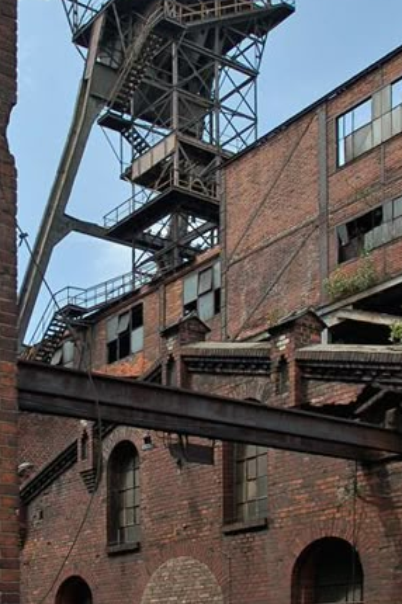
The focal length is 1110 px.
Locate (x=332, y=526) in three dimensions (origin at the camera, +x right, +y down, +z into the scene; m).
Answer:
(1.87, 3.19, 15.83)

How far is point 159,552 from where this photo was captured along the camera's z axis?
19.5 metres

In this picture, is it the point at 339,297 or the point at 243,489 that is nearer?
the point at 243,489

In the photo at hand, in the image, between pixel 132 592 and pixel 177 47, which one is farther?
pixel 177 47

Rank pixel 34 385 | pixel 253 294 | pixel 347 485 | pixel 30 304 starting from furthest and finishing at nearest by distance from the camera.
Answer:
pixel 30 304 > pixel 253 294 > pixel 347 485 > pixel 34 385

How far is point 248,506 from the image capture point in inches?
716

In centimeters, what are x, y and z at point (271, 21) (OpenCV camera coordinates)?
(259, -1024, 4056)

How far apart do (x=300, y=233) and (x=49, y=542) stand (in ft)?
33.1

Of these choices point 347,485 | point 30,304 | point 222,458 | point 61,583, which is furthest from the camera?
point 30,304

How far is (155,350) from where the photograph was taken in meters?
35.3

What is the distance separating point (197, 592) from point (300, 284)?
1085 cm

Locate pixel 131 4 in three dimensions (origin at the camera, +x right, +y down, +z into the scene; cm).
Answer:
(-248, -1061, 3962)

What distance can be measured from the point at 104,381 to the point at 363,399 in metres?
5.20

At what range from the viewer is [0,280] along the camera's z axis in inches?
296

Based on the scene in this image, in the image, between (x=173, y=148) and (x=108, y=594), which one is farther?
(x=173, y=148)

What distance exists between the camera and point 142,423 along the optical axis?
12.0m

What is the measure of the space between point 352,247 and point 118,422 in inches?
607

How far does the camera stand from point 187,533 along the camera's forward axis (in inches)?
746

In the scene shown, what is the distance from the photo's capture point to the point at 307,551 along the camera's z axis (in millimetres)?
16328

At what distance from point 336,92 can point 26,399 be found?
724 inches

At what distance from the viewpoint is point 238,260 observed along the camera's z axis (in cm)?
3027

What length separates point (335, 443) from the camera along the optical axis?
1428 centimetres

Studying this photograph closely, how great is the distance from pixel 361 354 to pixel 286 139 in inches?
570
